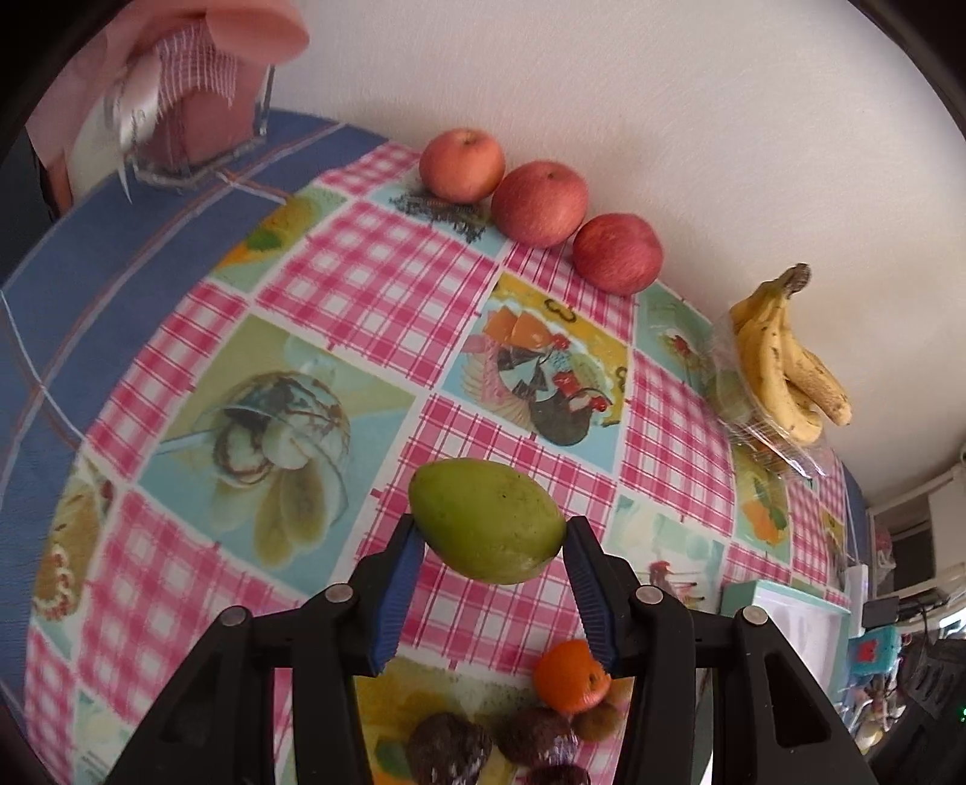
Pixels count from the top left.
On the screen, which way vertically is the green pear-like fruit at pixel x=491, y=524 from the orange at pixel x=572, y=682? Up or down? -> up
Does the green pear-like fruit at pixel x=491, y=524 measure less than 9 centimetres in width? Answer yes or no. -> yes
